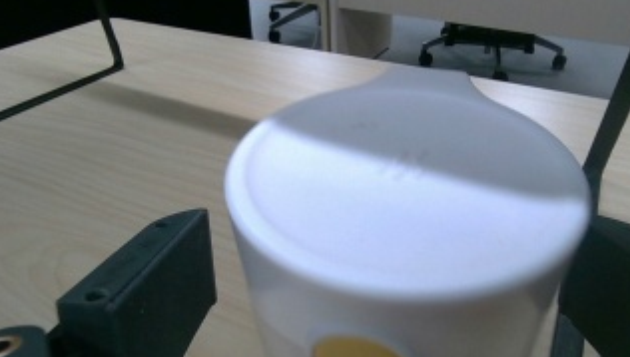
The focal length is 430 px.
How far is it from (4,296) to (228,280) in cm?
11.6

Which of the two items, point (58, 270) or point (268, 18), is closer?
point (58, 270)

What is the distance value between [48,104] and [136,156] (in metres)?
0.151

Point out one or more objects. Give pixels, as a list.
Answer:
- white lid (403, 192)

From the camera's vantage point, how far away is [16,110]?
0.419 meters

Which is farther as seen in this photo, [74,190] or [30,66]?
[30,66]

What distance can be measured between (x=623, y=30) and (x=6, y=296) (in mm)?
1734

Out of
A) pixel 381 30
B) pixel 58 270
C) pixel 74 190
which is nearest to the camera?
pixel 58 270

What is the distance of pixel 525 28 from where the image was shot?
4.975 ft

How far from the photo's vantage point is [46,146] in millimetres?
363

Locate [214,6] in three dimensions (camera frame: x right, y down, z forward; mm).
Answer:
(-296, -508, 1339)

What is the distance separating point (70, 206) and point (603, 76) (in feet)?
8.056

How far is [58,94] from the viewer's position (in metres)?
0.447

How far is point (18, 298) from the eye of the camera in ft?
0.767

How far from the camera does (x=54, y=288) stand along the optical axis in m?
0.238

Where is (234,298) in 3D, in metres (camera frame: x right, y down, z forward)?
(-0.041, 0.062, 0.224)

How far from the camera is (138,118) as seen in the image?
15.54 inches

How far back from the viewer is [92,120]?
39.7cm
